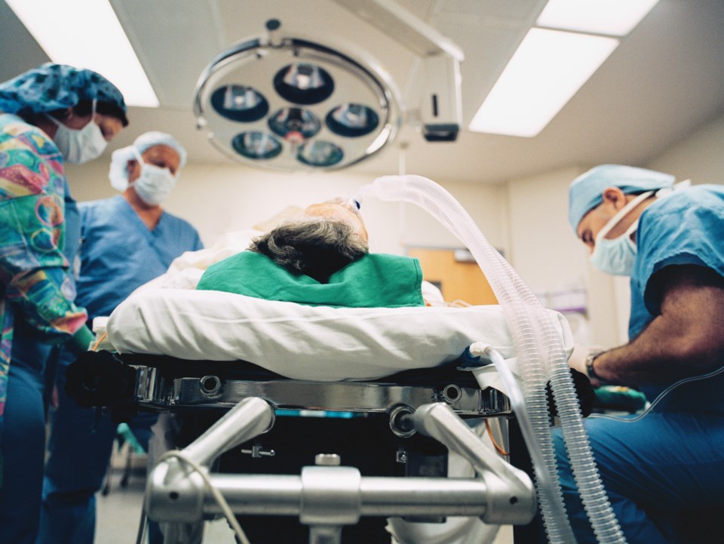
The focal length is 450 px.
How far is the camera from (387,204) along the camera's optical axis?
345 centimetres

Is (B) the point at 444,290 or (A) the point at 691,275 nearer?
(A) the point at 691,275

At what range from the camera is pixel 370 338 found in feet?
1.86

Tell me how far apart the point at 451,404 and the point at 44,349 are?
948 millimetres

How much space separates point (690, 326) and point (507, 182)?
2.94m

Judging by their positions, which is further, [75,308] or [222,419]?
[75,308]

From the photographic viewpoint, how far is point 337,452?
713mm

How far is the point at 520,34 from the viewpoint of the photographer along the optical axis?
6.85ft

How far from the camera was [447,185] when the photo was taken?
354cm

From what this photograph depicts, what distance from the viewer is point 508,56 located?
2234mm

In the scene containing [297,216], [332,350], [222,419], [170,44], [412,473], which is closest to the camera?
[222,419]

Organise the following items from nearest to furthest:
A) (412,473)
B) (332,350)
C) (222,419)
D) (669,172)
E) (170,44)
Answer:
(222,419) < (332,350) < (412,473) < (170,44) < (669,172)

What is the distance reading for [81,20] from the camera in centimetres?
147

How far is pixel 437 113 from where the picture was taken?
1088 mm

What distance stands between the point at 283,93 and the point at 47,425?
1.13 metres

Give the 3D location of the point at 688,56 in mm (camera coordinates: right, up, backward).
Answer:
(1612, 1062, -2230)

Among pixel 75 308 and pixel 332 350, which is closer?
pixel 332 350

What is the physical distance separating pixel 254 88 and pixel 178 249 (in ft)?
2.93

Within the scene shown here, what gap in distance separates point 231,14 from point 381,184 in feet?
4.88

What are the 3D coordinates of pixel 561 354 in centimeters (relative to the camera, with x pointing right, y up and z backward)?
(27, -11, -61)

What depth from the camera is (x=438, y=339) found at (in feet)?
1.89

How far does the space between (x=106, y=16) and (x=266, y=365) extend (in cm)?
160

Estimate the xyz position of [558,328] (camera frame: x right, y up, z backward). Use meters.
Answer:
(0.28, -0.08, -0.64)
